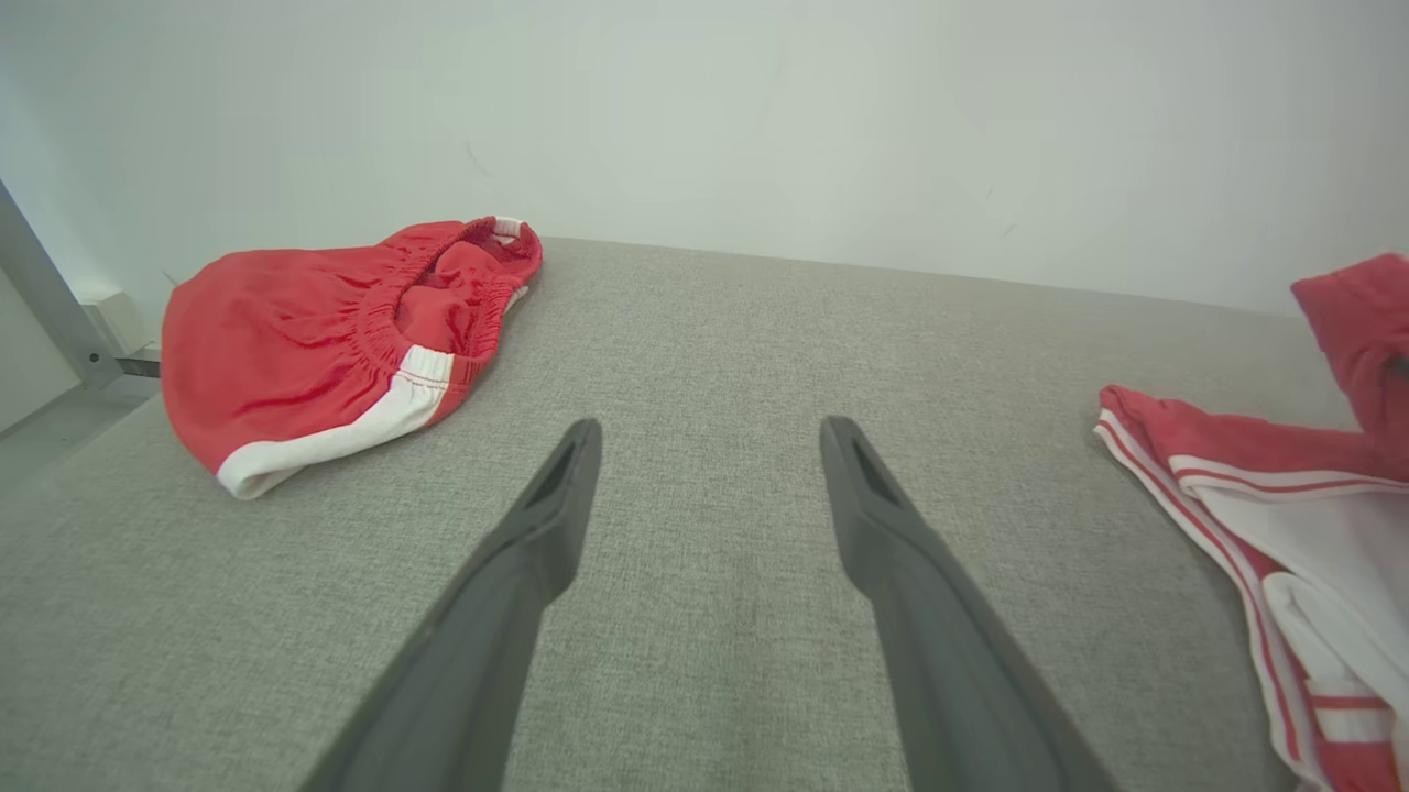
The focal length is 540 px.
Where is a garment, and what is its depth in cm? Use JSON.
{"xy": [330, 344], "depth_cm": 26.3}
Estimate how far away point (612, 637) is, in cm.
17.6
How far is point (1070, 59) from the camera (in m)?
0.484
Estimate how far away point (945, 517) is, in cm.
21.5
